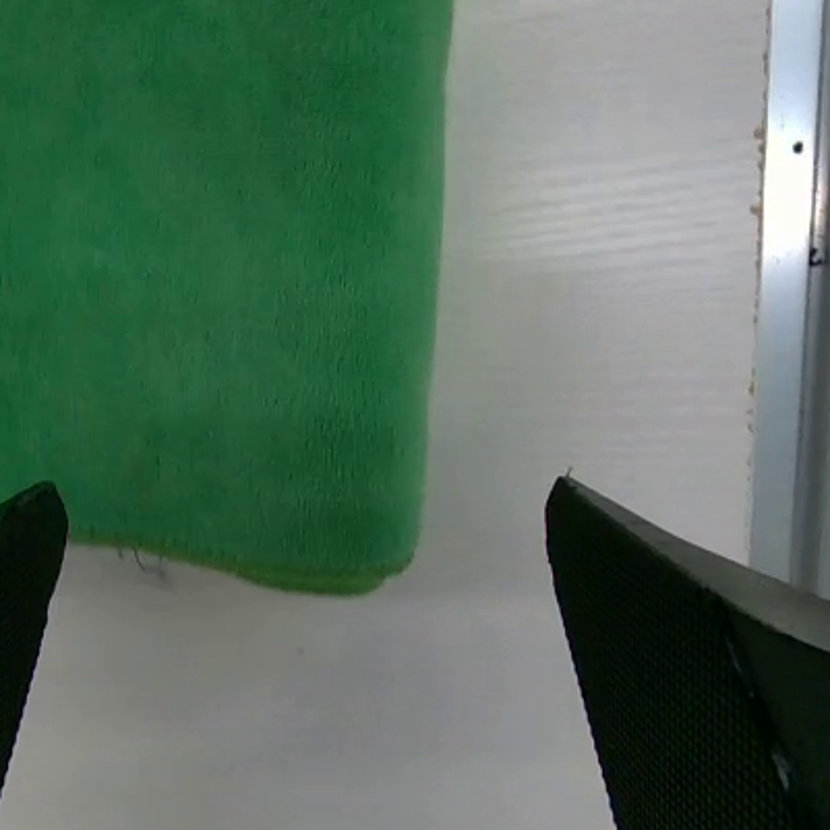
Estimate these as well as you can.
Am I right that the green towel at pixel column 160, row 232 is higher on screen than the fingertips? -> Yes.
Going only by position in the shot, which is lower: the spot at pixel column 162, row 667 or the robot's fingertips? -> The spot at pixel column 162, row 667.
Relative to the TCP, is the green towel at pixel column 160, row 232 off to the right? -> No.
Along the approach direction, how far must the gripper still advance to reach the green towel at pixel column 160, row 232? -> 66 millimetres.
